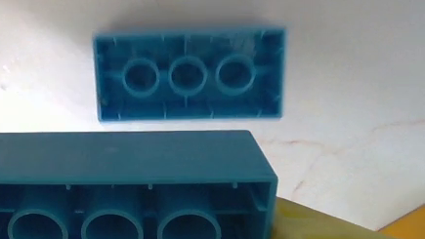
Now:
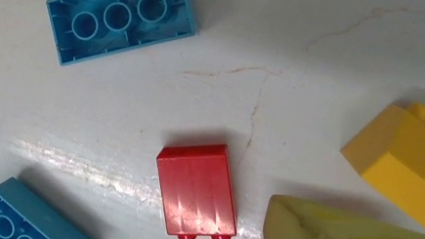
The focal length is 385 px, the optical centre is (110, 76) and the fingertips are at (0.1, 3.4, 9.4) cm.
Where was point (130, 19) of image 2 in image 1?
[204, 81]
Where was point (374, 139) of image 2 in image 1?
out of view
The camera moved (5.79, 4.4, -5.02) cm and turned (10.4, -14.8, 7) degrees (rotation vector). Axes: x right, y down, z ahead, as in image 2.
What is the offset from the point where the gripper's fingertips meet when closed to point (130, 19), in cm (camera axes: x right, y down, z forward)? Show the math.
Same point in image 1: (204, 81)
Lens distortion: small
With the camera's turn undone = (204, 81) rotated by (-10.4, 14.8, -7) degrees = (327, 137)
Parallax in x = 327 − 130 = 197 px
Pixels from centre = 327 − 110 = 217 px
Depth = (focal length × move right − pixels from centre × move ahead) / parallax = (385 × 5.79 − 217 × (-5.02)) / 197 = (2229.15 − (-1089.34)) / 197 = 3318.49 / 197 = 16.8 cm
Right of the camera = (x − centre x) × depth / focal length = (130 − 110) × 16.8 / 385 = 0.9 cm
Down from the camera = (y − centre y) × depth / focal length = (19 − 76) × 16.8 / 385 = -2.5 cm
Offset = (right, down, depth) − fingertips = (0.9, -2.5, 16.8) − (0.1, 3.4, 9.4) = (0.8, -5.9, 7.4) cm
Between the fingers? no
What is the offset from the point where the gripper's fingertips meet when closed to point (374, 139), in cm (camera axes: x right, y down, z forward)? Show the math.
Same point in image 1: out of view, so can't triangulate
Depth by eye ≈ 14.6 cm
Right of the camera = (x − centre x) × depth / focal length = (374 − 110) × 14.6 / 385 = 10.0 cm
Down from the camera = (y − centre y) × depth / focal length = (139 − 76) × 14.6 / 385 = 2.4 cm
Offset = (right, down, depth) − fingertips = (10.0, 2.4, 14.6) − (0.1, 3.4, 9.4) = (9.9, -1.0, 5.2) cm
Between the fingers? no
